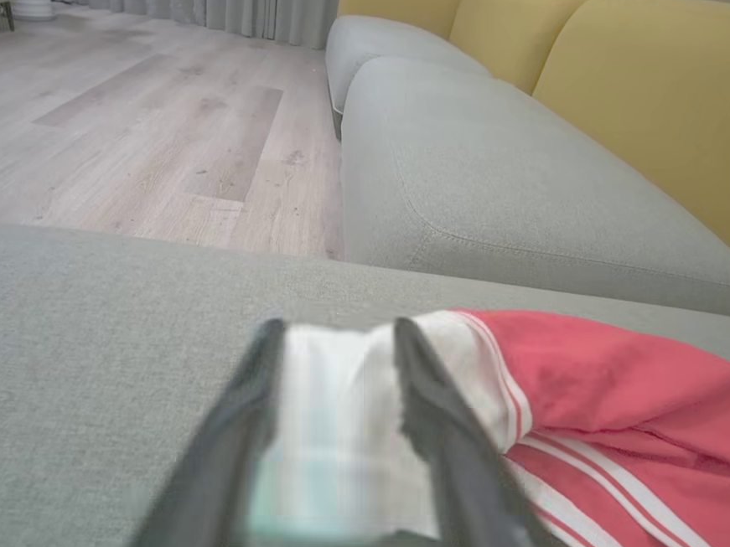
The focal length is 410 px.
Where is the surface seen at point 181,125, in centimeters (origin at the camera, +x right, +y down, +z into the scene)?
(-66.3, -53.7, 145.8)

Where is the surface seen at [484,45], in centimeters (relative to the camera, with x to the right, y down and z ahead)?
(52.2, -100.6, 188.1)

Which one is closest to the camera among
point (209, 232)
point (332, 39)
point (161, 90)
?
point (209, 232)

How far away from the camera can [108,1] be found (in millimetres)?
2930

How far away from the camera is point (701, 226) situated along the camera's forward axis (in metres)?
0.665

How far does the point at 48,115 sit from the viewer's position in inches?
51.18

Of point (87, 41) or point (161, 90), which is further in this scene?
point (87, 41)

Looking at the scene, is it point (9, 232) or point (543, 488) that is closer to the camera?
point (543, 488)

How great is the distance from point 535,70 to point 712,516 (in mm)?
1572

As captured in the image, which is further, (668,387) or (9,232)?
(9,232)

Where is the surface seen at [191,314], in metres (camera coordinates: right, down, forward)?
(-0.107, 0.025, 0.245)

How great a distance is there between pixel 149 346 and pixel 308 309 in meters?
0.099

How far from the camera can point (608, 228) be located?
0.563 meters

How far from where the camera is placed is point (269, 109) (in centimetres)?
180.4

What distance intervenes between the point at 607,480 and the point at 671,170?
871 millimetres

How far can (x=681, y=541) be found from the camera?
174mm

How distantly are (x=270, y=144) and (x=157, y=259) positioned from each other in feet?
4.208

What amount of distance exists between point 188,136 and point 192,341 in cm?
136.4

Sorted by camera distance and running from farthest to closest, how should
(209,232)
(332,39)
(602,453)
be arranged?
(332,39)
(209,232)
(602,453)

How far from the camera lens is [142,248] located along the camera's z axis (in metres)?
0.303

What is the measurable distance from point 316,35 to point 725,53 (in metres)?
2.940

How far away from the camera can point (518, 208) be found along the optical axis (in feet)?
1.801

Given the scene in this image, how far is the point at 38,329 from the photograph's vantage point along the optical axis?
21.1cm
